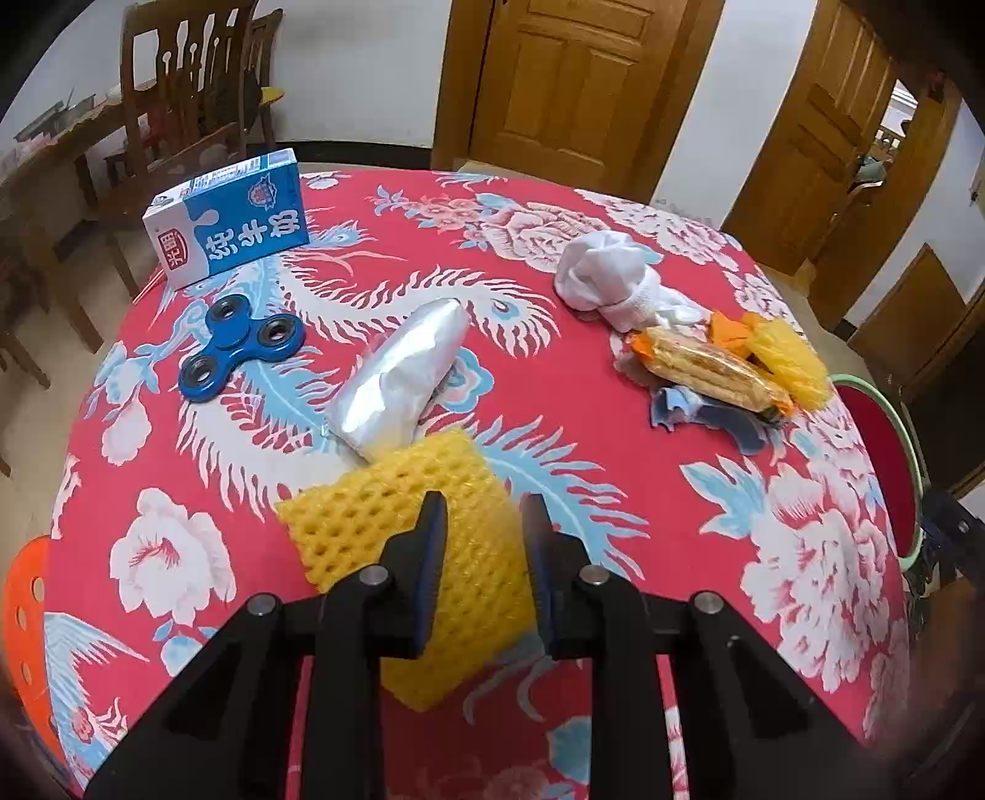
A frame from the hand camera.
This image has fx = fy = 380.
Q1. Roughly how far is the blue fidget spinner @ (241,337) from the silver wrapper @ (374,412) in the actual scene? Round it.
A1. Looks like 4 inches.

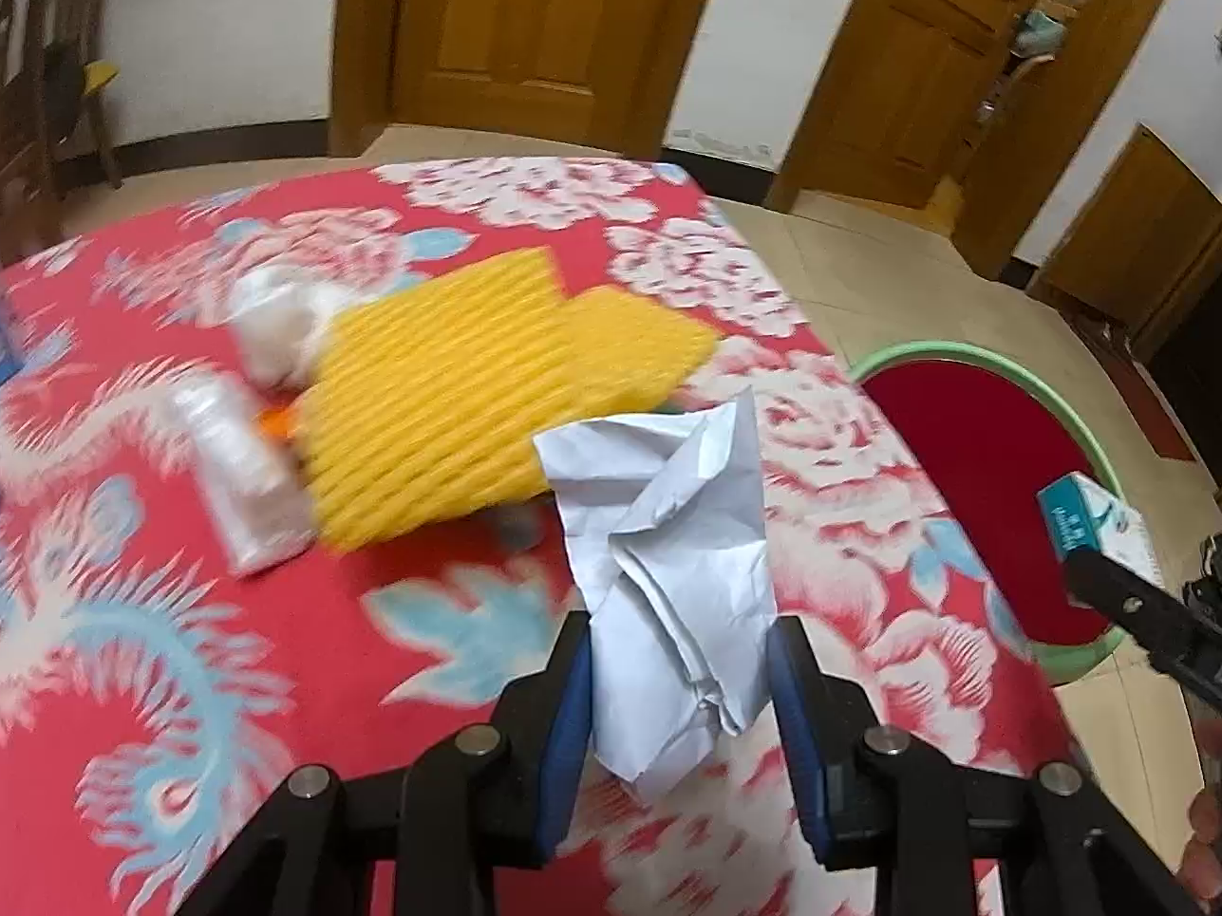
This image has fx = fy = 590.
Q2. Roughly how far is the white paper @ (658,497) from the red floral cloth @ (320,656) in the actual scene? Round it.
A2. Looks like 5 inches.

